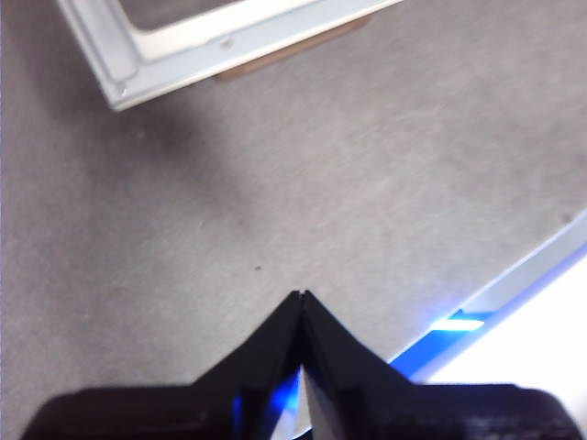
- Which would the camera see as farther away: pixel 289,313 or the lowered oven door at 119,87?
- The lowered oven door at 119,87.
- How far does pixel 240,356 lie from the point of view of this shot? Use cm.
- 9.0cm.
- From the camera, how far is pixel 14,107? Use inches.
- 11.6in.
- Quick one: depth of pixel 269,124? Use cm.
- 32.7cm.
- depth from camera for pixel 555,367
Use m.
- 0.341m.
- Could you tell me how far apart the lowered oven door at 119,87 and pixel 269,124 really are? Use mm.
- 110mm.
